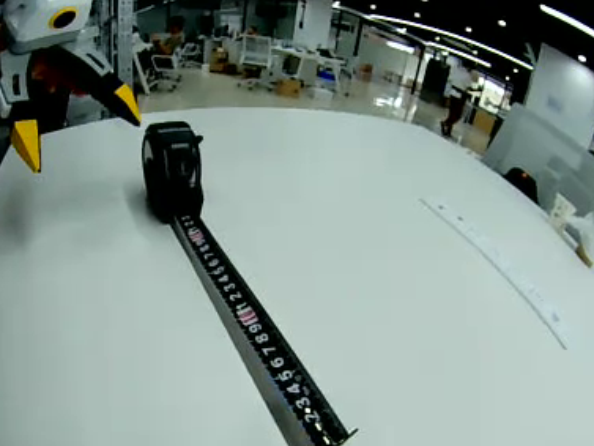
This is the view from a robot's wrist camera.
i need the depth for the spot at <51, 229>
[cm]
25.9 cm.
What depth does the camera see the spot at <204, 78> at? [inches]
184.1 in.
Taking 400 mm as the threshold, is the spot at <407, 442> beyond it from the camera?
No.
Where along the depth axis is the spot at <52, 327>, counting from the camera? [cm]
17.3 cm.
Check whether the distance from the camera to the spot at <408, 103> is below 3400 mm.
No.
